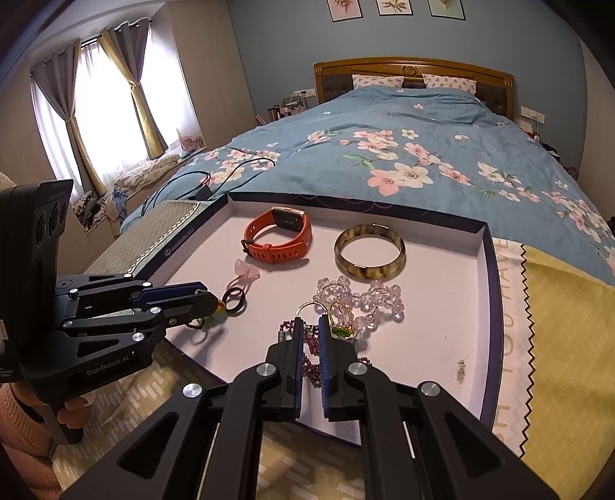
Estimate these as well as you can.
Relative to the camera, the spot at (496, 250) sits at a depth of 0.171 metres.
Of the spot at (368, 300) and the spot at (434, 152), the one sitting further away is the spot at (434, 152).
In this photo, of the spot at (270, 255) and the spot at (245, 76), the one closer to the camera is the spot at (270, 255).
